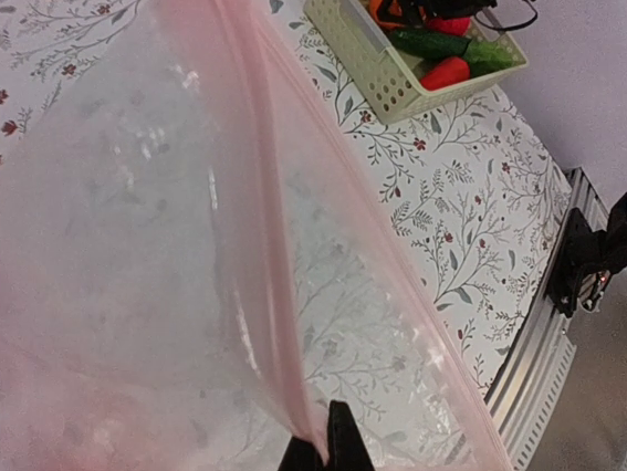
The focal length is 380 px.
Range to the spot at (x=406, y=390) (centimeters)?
33.9 centimeters
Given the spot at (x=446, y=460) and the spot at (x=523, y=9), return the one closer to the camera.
The spot at (x=446, y=460)
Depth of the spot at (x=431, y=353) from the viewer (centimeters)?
36.0 centimeters
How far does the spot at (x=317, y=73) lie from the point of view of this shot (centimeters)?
39.8 centimeters
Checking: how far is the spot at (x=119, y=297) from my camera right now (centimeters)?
26.4 centimeters
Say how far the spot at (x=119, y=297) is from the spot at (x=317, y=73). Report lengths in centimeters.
30.8 centimeters
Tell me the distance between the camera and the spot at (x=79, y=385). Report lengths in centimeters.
23.3 centimeters
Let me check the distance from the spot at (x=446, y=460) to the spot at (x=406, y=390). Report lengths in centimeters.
9.6 centimeters
